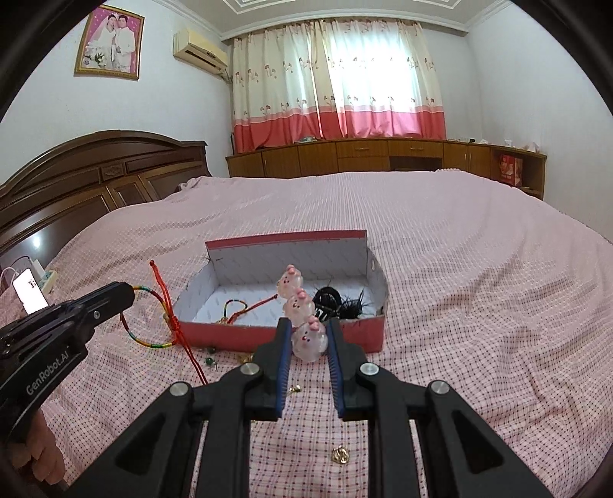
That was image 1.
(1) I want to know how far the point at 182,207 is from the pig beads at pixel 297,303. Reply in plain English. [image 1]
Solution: They're about 0.911 m apart.
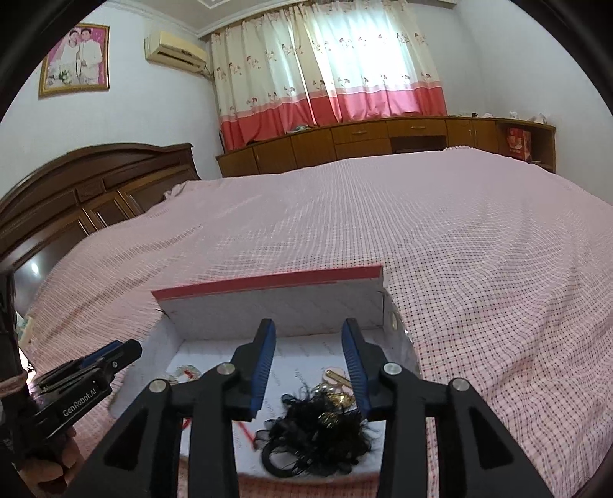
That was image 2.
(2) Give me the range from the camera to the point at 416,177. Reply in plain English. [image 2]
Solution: 0.651 m from the camera.
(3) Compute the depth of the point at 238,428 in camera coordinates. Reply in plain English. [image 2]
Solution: The depth is 0.167 m.
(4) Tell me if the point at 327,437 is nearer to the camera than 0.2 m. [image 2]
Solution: yes
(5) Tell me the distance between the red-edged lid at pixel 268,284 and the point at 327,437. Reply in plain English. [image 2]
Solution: About 0.147 m, straight-line.
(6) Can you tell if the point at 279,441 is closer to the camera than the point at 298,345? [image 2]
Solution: yes
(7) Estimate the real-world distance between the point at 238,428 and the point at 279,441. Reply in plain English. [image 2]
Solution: That's roughly 0.072 m.
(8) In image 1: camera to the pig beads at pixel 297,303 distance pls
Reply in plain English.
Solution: Its depth is about 0.126 m.
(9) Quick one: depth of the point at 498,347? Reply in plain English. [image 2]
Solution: Estimated at 0.157 m.
